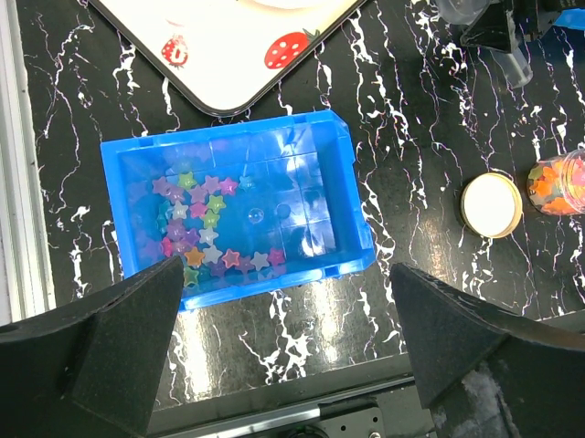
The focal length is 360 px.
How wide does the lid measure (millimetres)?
85mm
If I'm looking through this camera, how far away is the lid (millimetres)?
475mm
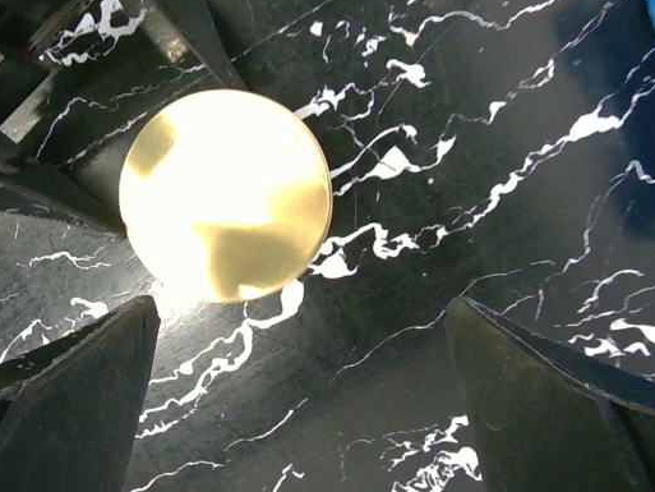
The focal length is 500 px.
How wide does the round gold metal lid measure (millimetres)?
82mm
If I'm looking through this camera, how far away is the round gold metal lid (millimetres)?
194mm
